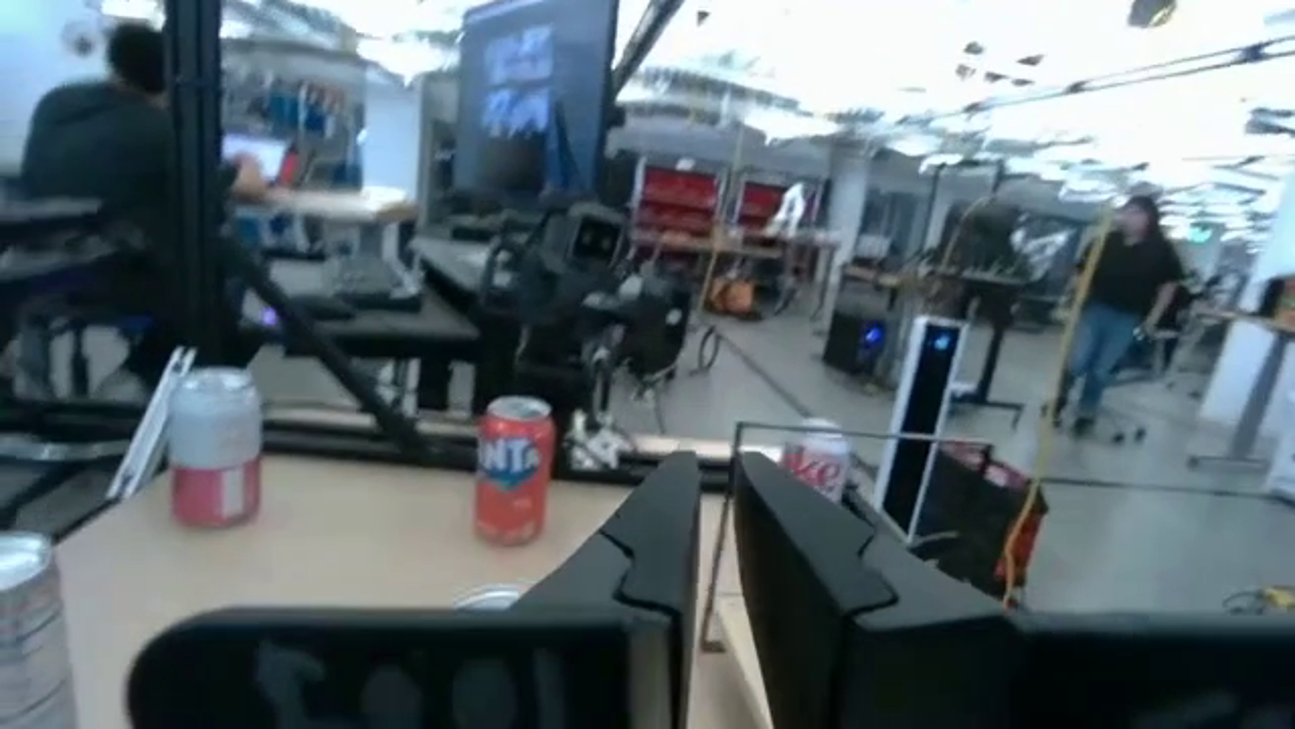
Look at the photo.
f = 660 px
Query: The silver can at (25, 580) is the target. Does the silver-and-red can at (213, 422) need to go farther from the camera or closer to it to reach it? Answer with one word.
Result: closer
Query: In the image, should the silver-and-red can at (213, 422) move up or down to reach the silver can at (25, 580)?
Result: down
